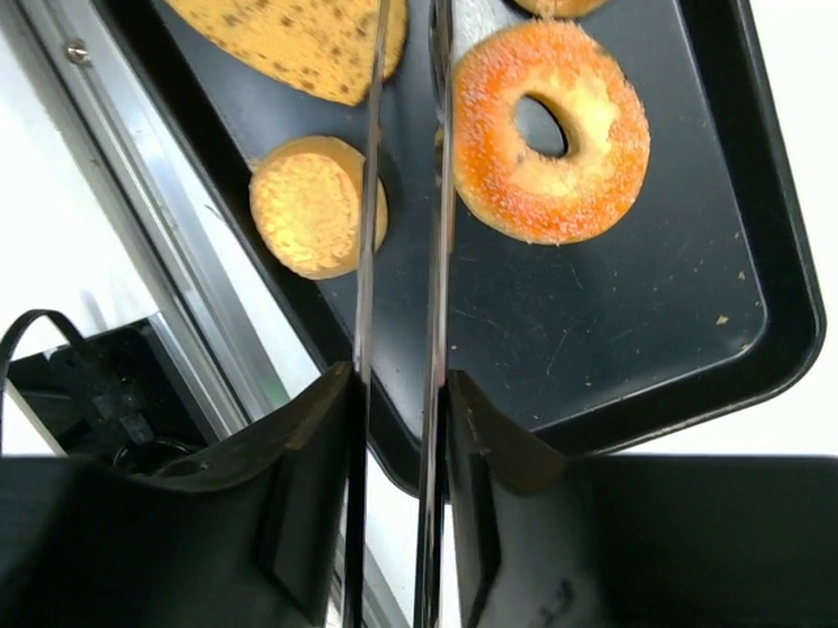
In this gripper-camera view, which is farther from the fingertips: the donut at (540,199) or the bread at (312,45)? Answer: bread
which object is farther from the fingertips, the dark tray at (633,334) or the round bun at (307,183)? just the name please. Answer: dark tray
